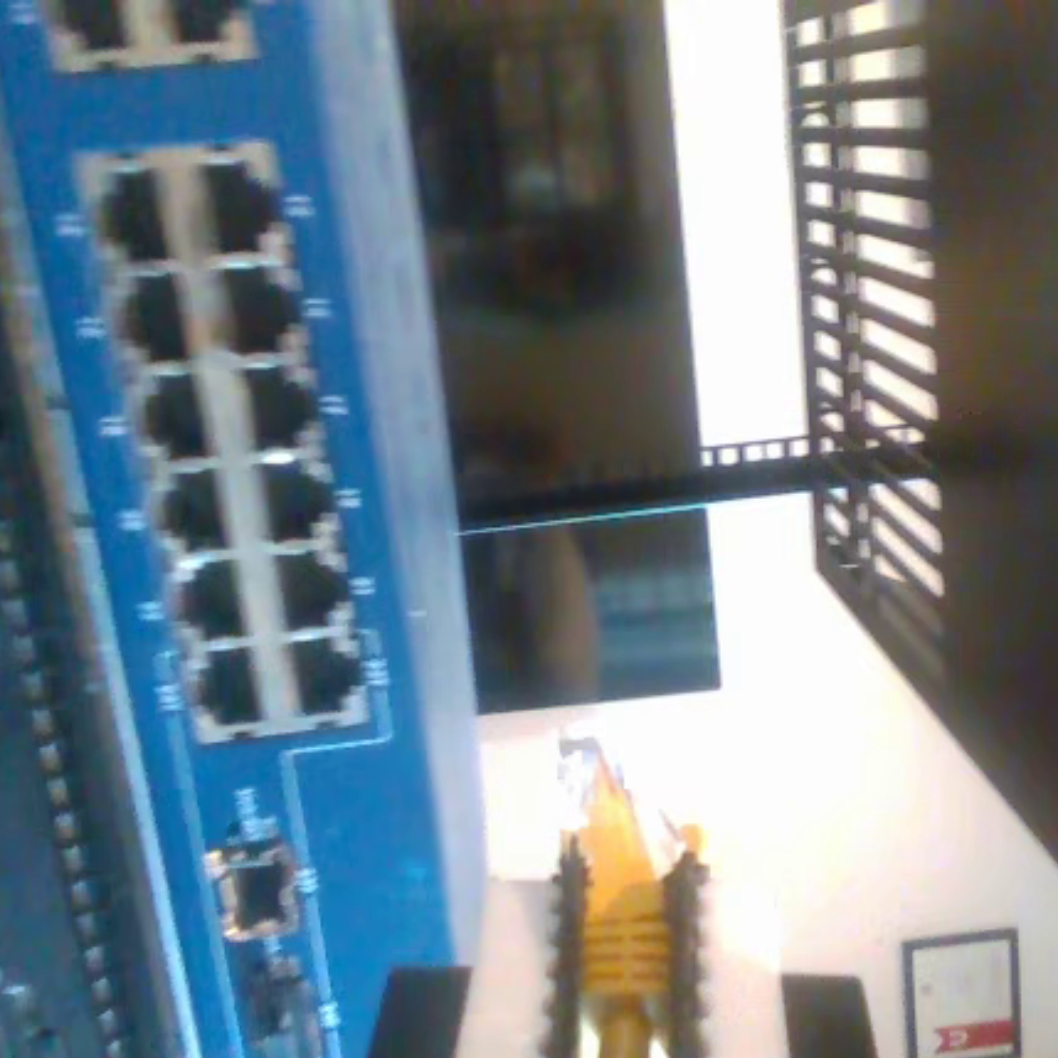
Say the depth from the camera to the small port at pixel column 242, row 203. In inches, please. 8.3
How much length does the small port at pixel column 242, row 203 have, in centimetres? 1.2
